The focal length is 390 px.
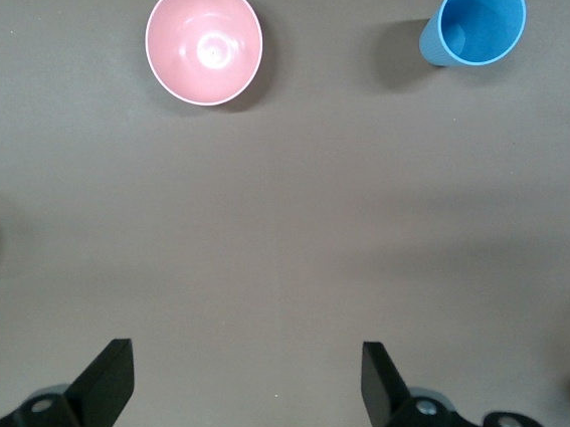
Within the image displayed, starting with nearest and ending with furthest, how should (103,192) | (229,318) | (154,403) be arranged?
(103,192)
(229,318)
(154,403)

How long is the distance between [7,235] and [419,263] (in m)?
0.598

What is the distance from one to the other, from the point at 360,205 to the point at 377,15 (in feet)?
0.788

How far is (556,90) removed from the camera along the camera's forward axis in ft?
1.607

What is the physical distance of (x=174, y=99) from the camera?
1.665ft

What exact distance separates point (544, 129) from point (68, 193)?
0.646m

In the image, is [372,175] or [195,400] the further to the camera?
[195,400]

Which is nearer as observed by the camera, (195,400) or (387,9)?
(387,9)

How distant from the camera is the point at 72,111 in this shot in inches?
20.26

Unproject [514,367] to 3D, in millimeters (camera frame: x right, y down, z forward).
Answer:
(339, 228, 580)

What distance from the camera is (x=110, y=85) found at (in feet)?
1.660

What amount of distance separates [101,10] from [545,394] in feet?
2.709

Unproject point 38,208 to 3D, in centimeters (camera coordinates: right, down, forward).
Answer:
(-35.4, -0.7, 54.8)

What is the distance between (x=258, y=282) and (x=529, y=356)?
411 mm

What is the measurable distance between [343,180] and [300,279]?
6.08 inches

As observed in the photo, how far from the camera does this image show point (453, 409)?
0.600 meters

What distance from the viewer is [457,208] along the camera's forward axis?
528 millimetres

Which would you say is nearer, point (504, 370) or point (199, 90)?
point (199, 90)

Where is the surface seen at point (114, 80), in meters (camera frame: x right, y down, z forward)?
(-0.226, -0.175, 0.504)

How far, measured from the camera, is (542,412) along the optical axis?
596 mm

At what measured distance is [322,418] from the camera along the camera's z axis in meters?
0.613

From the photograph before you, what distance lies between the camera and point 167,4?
1.433ft

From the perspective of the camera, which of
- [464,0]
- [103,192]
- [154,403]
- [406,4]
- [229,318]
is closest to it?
[464,0]
